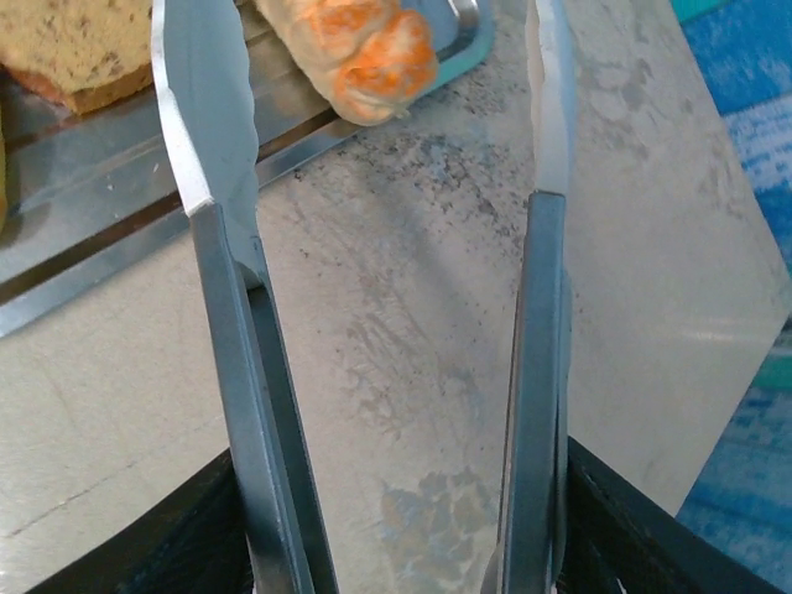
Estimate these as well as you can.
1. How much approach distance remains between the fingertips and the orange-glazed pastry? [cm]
18.5 centimeters
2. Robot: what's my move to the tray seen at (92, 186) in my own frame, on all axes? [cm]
14.1 centimeters left, 1.6 centimeters up, 14.3 centimeters forward
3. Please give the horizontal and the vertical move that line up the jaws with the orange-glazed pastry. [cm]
1.9 centimeters left, 6.9 centimeters up
